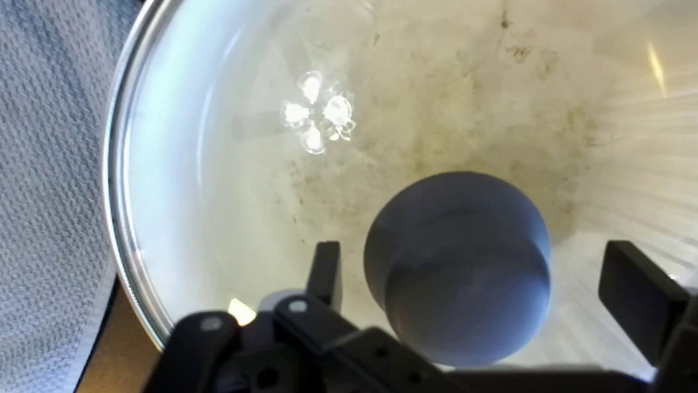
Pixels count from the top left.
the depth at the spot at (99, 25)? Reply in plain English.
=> The z-distance from the camera to the spot at (99, 25) is 237 millimetres.
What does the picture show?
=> A black gripper is positioned around the dark rounded knob of a clear lid with a shiny metal rim, with a bluish-grey textured cloth on the left.
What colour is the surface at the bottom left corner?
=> Brown
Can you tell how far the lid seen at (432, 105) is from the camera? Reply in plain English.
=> The lid seen at (432, 105) appears at a camera distance of 249 millimetres.
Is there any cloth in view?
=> Yes, on the left.
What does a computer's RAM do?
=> It temporarily holds the data and programs that the computer is currently using.
